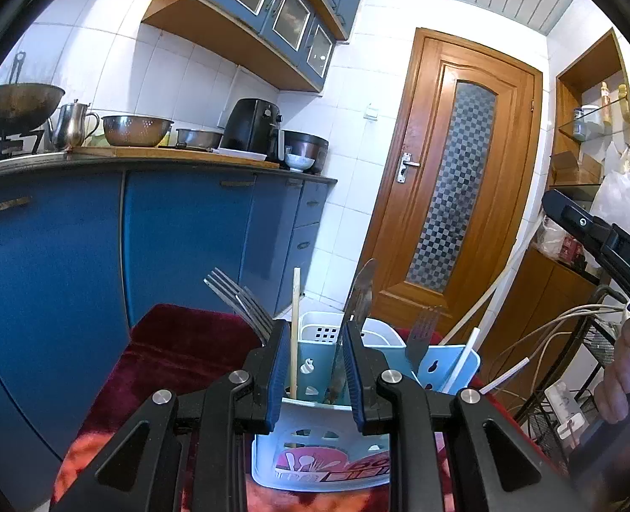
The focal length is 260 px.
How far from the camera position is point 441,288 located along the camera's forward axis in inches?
56.50

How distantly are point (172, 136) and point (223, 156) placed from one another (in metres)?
0.47

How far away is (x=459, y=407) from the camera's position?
6.0 cm

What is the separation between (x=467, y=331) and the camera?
1400 mm

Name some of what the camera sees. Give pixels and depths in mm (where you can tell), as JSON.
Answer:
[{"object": "red cloth", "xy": [173, 348], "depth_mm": 302}, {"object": "wooden chopstick", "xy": [295, 331]}, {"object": "knife", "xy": [358, 301], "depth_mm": 179}]

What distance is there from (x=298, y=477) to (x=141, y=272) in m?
0.53

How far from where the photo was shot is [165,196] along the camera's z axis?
497 mm

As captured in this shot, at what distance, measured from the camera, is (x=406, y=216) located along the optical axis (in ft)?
4.63

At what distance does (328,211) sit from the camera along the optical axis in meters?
1.57

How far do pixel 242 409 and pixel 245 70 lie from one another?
5.089ft

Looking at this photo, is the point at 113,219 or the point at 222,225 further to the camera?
the point at 222,225

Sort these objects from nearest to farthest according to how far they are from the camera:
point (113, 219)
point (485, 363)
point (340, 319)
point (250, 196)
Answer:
point (340, 319) → point (113, 219) → point (250, 196) → point (485, 363)

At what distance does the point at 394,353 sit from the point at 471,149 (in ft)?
4.80

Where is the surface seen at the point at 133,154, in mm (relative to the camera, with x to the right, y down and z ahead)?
(-335, -189, 366)

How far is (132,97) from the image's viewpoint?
25.83 inches

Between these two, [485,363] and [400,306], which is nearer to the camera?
[485,363]

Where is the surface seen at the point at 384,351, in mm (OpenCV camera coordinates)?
(56, 77, 195)

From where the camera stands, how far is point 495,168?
1155mm
